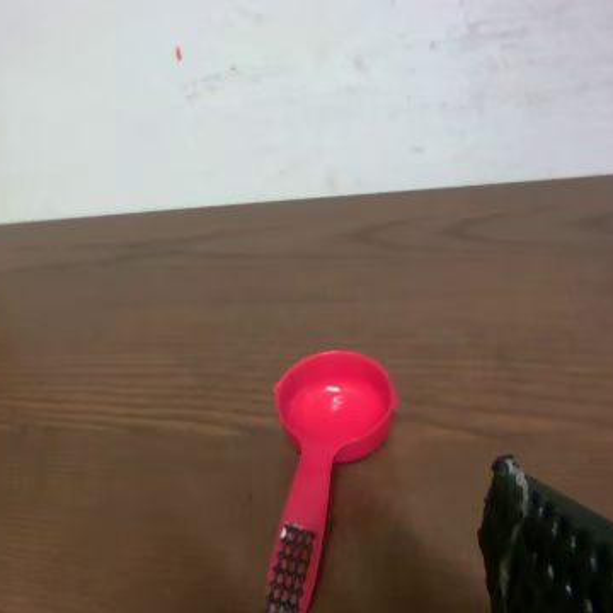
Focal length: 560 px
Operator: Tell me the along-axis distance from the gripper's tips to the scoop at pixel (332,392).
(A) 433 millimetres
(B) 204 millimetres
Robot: B
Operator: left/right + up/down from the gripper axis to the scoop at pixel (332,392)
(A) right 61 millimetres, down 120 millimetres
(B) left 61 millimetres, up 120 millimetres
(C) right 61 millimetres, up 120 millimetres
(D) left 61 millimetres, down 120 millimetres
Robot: A
